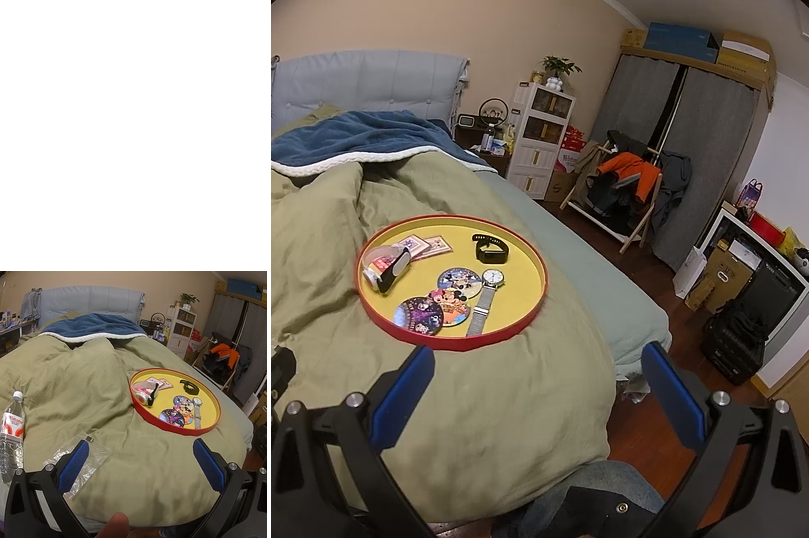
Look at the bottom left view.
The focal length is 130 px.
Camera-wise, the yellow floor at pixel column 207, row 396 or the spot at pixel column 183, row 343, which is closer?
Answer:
The yellow floor at pixel column 207, row 396 is closest.
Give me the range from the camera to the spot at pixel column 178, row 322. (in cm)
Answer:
Around 171.9 centimetres.
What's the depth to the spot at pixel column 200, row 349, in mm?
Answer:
Estimated at 2024 millimetres.
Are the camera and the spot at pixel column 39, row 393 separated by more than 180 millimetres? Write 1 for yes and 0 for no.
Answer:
1
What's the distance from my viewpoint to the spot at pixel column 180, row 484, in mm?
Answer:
199 millimetres.
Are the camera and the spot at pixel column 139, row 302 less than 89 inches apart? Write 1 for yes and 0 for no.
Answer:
1
